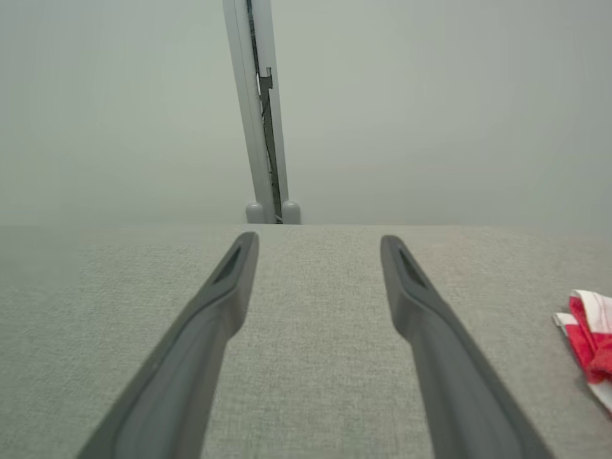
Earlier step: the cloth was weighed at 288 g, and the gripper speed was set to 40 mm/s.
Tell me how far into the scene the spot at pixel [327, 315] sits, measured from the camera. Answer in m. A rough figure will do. About 0.24 m
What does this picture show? Two grey gripper fingers reach over a plain grey surface, with a red and white piece of fabric at the right edge.
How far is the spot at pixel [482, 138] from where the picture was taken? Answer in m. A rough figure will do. About 0.54 m
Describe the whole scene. A gripper with two grey fingers points out over a mostly bare, grey, textured surface. Some red and white cloth is partly visible at the right edge. Behind the surface is a pale, plain background with a light-coloured frame or pair of bars running up from the surface's far edge.
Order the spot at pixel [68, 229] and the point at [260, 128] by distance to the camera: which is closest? The spot at pixel [68, 229]
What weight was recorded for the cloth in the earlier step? 288 g
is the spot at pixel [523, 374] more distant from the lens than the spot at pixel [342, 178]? No
